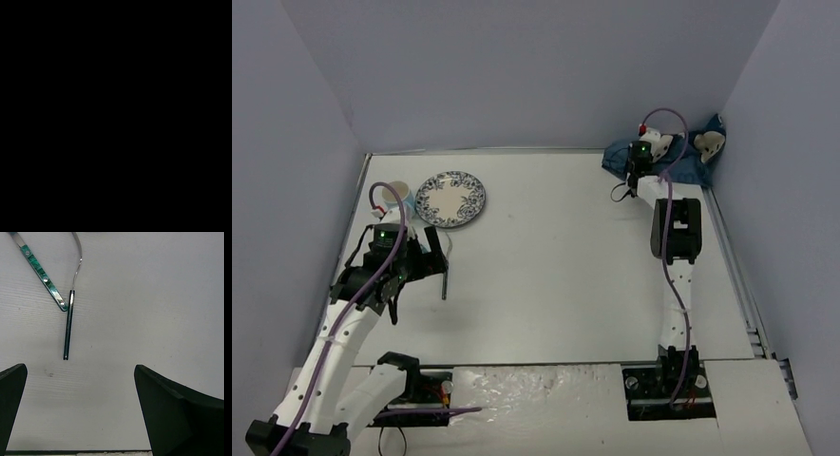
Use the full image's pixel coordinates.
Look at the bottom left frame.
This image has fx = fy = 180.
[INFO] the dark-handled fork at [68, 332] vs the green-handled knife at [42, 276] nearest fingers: dark-handled fork
